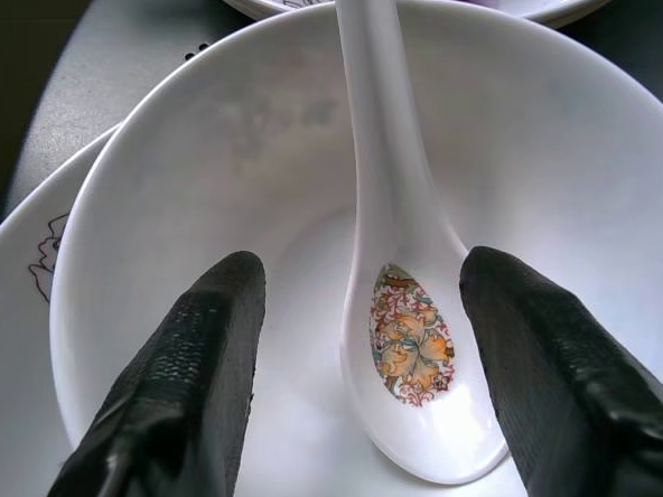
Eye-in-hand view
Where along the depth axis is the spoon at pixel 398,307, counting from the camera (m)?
Around 0.139 m.
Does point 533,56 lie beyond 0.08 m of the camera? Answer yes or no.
Yes.
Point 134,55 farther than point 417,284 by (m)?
Around 0.048 m.
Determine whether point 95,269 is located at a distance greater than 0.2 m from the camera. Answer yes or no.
No.
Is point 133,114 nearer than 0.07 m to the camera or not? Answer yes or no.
No.
